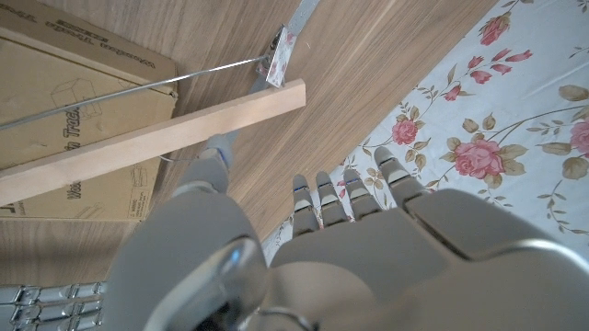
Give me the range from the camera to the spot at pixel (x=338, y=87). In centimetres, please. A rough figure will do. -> 34 centimetres
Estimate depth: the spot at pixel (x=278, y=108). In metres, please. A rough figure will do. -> 0.24 metres
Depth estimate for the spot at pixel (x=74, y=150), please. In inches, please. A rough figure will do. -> 8 inches
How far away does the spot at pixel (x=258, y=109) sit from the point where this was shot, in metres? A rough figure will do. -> 0.23 metres
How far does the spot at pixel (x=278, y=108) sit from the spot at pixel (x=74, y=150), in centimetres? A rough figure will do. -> 21 centimetres
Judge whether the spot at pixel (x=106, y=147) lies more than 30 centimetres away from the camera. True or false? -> False
